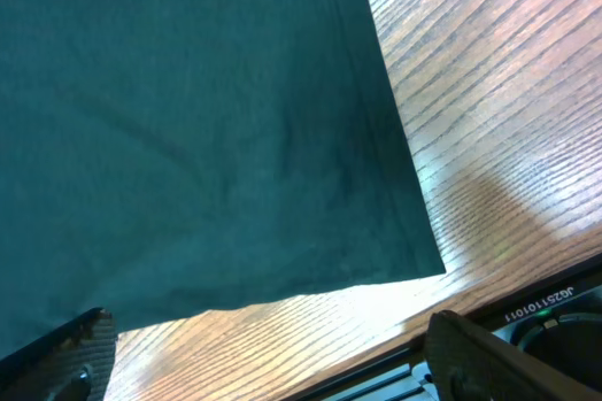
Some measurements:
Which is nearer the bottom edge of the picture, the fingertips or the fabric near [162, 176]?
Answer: The fingertips are closer to the bottom edge than the fabric near [162, 176].
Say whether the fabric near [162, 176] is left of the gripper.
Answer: yes
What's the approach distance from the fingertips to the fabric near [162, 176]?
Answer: 7.2 in from the fingertips.
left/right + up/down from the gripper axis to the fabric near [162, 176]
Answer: Move 3.2 in left and 1.3 in down.
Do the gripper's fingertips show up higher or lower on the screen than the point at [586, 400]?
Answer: The gripper's fingertips are higher in the shot.
